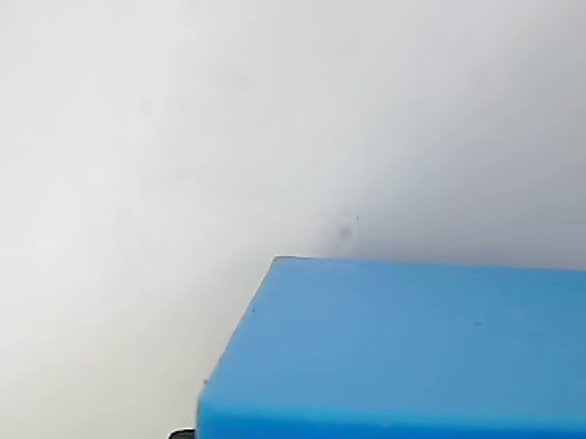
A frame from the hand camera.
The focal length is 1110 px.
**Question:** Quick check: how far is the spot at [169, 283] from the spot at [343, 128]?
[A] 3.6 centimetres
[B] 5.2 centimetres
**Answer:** [A] 3.6 centimetres

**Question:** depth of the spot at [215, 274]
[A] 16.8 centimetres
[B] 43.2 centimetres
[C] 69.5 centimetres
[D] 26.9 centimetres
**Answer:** [A] 16.8 centimetres

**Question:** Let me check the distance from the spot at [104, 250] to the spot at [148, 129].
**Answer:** 2.0 centimetres

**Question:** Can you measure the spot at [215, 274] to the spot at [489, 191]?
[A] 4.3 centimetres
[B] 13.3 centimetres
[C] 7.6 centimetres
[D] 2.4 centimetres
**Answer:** [A] 4.3 centimetres

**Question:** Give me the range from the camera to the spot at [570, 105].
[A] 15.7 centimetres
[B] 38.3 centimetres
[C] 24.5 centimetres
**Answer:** [A] 15.7 centimetres

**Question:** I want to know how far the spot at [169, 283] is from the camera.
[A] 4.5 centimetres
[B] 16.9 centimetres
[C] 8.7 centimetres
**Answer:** [B] 16.9 centimetres

